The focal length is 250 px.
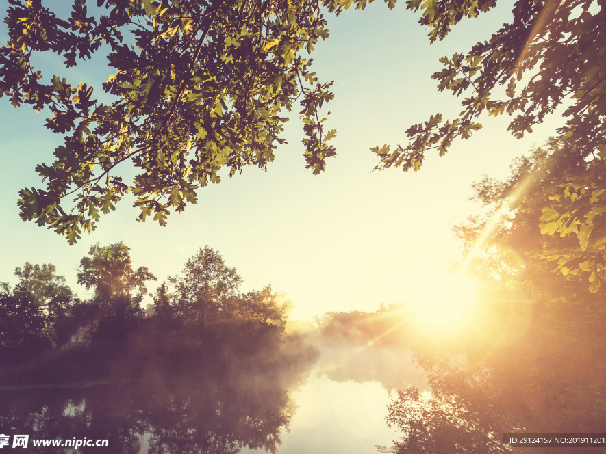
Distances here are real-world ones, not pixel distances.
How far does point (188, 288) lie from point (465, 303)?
24694 mm

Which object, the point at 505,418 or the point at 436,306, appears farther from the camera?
the point at 436,306

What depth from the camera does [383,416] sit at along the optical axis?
44.3ft

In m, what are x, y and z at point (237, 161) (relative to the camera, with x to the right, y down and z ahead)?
(-1.10, -1.11, 4.32)

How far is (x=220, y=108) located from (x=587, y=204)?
14.5ft

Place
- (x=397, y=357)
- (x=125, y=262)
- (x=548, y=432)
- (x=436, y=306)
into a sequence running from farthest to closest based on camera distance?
(x=397, y=357)
(x=125, y=262)
(x=436, y=306)
(x=548, y=432)

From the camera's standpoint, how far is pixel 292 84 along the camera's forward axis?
129 inches

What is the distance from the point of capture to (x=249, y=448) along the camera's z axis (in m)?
9.62

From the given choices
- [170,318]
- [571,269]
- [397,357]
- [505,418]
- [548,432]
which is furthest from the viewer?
[397,357]

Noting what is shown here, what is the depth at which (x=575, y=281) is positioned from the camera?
7.75m

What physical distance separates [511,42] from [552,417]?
1026 cm

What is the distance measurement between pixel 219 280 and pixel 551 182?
27.9m

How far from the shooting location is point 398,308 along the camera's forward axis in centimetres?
5603

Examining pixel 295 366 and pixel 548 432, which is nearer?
pixel 548 432

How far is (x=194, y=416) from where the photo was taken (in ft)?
41.6

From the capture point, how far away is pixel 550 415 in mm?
7169

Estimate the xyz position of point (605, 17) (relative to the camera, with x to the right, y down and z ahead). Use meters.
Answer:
(2.76, -1.91, 2.15)

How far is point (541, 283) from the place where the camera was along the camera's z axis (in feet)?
27.6

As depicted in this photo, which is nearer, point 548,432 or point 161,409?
point 548,432

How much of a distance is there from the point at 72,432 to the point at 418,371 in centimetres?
2980

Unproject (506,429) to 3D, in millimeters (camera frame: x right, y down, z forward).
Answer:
(6891, 6831, 8129)

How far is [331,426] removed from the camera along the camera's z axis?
12.4 m

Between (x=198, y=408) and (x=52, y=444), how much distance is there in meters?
6.04
